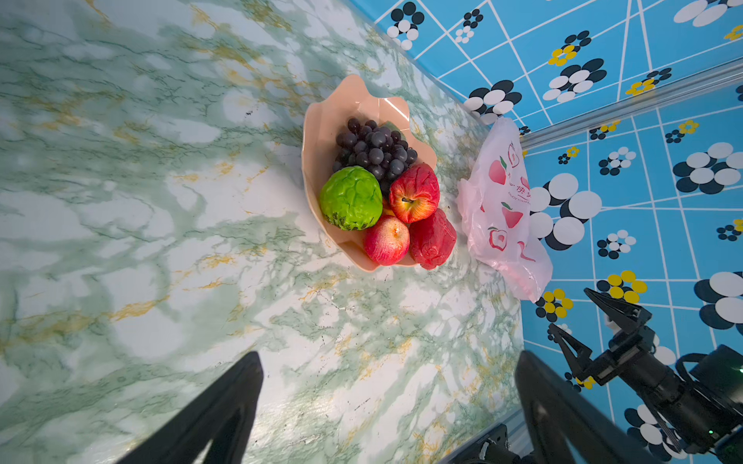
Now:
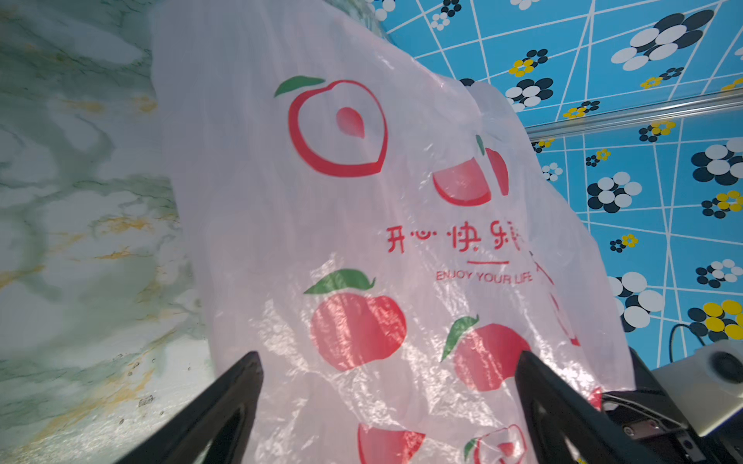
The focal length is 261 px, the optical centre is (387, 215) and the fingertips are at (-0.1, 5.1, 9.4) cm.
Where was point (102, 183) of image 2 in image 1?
[201, 231]
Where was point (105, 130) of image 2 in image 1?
[201, 192]
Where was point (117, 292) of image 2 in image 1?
[215, 314]
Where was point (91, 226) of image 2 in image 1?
[196, 264]
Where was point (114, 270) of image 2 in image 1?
[212, 297]
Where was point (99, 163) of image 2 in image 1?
[198, 217]
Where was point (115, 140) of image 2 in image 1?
[207, 198]
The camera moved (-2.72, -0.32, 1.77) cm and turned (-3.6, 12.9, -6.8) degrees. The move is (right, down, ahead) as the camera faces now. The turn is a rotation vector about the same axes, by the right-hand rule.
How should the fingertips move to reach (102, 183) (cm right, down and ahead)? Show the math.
In image 1: (201, 231)
Lens distortion: small
With the camera's turn undone = (201, 231) rotated by (3.6, -12.9, 6.8) degrees = (93, 185)
Disparity in x = 93 - 102 = -9 px, too small to triangulate
Depth by eye ≈ 19.3 cm
Right of the camera ≈ -21.2 cm
Down from the camera ≈ -2.2 cm
From the fingertips = (right, down, depth) - fingertips = (-21.2, -2.2, 19.3) - (-0.1, 5.1, 9.4) = (-21.1, -7.3, 9.9) cm
Between the fingers? no
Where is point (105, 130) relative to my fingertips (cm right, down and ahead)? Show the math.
In image 1: (201, 192)
Lens distortion: small
With the camera's turn undone = (201, 192) rotated by (3.6, -12.9, 6.8) degrees = (97, 137)
Disparity in x = 97 - 105 = -8 px, too small to triangulate
Depth by eye ≈ 19.5 cm
Right of the camera ≈ -21.2 cm
Down from the camera ≈ -5.9 cm
From the fingertips = (right, down, depth) - fingertips = (-21.2, -5.9, 19.5) - (-0.1, 5.1, 9.4) = (-21.1, -11.0, 10.1) cm
Between the fingers? no
